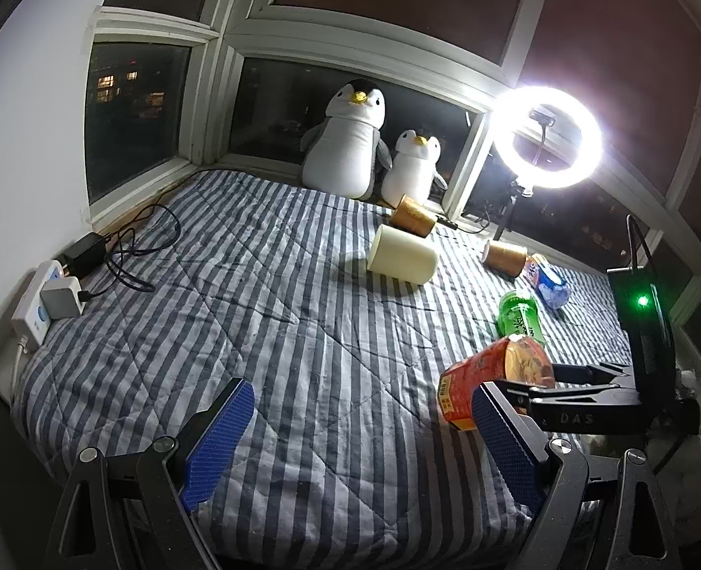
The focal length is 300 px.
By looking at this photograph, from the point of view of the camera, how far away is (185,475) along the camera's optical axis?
6.0 centimetres

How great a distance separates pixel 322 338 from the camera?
0.338 metres

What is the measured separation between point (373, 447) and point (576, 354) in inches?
17.56

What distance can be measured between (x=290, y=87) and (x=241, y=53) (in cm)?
17.2

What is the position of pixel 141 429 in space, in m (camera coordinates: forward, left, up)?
(0.196, 0.186, -0.123)

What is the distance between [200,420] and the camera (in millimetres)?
81

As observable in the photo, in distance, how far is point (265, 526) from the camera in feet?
0.560

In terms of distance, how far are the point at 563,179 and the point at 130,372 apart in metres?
0.889

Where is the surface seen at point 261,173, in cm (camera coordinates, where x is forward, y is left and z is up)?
(73.9, 23.6, 29.7)

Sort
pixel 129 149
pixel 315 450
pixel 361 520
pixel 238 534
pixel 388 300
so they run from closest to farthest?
pixel 238 534, pixel 361 520, pixel 315 450, pixel 388 300, pixel 129 149

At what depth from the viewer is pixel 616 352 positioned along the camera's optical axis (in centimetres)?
47.7

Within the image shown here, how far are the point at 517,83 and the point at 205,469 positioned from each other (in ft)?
2.942

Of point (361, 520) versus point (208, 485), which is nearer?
point (208, 485)

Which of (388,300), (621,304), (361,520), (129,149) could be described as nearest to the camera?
(621,304)

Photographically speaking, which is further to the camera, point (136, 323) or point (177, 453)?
point (136, 323)

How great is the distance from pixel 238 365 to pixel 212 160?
2.260 ft

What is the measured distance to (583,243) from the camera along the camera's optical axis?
2.827ft

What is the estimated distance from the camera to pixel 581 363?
42.1cm

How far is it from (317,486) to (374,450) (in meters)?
0.064

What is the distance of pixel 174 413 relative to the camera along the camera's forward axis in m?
0.219

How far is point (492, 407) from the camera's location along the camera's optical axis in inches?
3.59

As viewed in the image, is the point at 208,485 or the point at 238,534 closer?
the point at 208,485

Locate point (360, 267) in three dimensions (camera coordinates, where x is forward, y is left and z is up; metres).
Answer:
(0.476, -0.016, 0.027)
